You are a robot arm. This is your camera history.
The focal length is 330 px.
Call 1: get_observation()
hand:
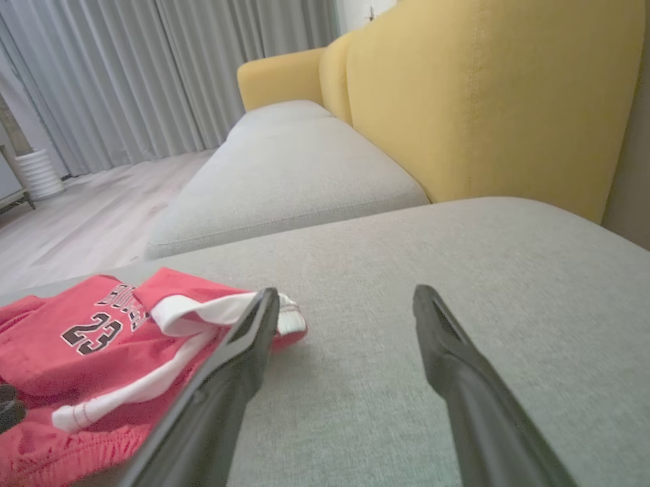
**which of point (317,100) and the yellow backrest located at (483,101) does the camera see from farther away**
point (317,100)

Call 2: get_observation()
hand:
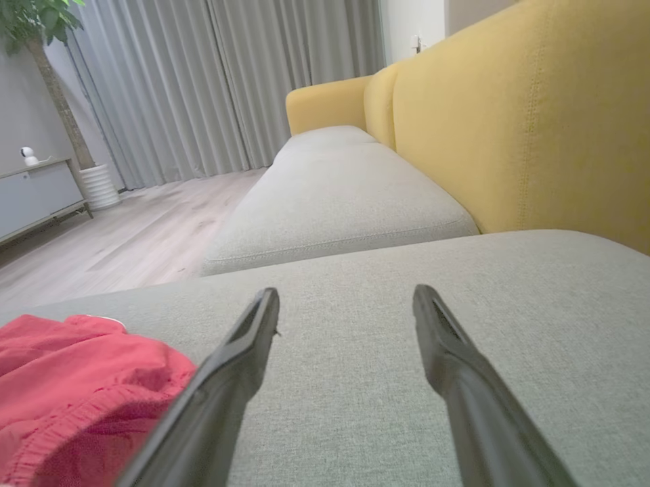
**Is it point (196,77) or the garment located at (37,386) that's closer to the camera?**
garment located at (37,386)

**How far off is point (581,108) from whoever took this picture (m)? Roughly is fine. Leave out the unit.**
0.5

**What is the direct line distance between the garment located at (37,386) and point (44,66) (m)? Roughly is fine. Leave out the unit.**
3.6

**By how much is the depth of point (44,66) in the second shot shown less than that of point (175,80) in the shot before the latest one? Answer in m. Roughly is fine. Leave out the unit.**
0.6

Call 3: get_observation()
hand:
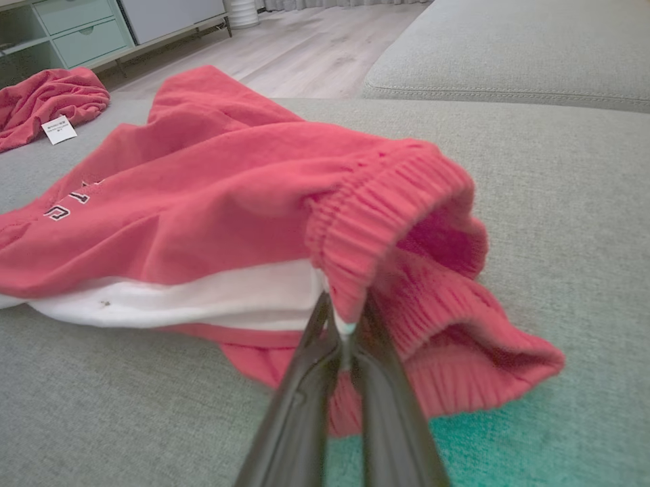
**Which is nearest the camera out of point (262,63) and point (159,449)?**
point (159,449)

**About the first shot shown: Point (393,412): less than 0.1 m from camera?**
no

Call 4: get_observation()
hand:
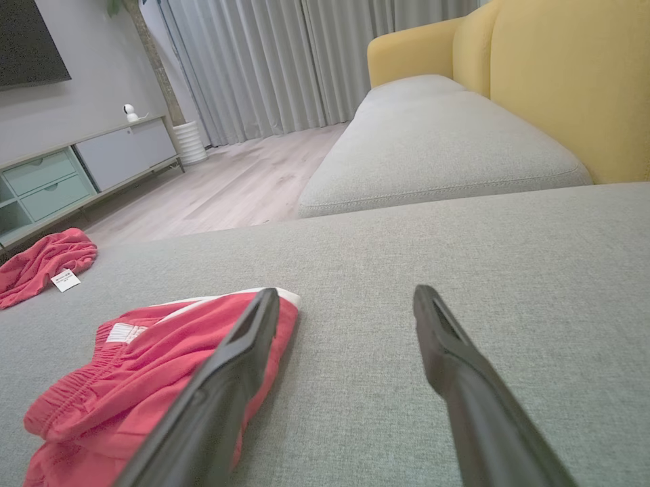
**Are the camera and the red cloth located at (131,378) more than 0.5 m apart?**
no

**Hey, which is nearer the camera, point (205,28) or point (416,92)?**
point (416,92)

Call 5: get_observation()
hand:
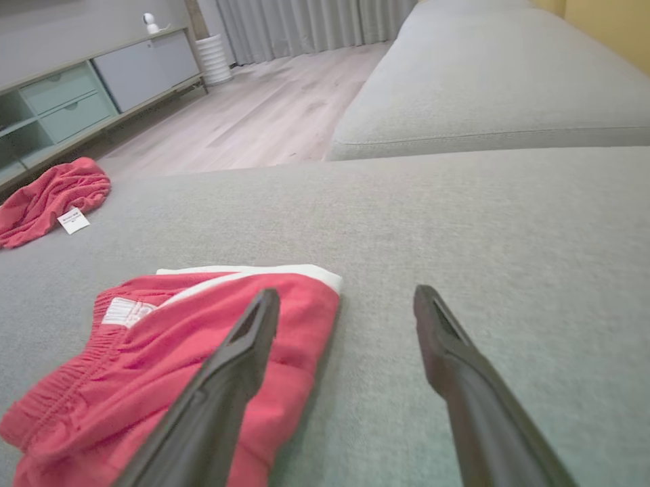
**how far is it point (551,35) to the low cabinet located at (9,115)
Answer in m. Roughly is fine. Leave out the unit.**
2.3

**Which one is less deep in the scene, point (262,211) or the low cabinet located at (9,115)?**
point (262,211)

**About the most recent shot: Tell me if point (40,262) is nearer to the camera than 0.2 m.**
no

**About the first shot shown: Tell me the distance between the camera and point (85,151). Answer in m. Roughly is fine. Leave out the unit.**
3.6

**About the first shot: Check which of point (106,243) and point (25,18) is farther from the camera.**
point (25,18)

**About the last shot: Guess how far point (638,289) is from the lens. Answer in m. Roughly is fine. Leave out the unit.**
0.2

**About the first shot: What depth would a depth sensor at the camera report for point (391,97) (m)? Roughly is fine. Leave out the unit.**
0.8

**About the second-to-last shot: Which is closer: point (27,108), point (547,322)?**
point (547,322)

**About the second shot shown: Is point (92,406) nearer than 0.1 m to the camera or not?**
no

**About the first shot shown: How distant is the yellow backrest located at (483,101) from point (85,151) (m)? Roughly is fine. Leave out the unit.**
4.1

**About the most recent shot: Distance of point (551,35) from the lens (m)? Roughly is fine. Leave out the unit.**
0.8

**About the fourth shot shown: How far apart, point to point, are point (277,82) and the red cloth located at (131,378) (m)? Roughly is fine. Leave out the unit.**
3.9

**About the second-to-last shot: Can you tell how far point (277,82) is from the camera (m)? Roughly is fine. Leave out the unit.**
3.7

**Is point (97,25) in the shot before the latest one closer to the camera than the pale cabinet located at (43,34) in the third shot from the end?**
no

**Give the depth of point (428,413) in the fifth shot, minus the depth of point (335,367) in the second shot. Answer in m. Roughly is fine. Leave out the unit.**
-0.1

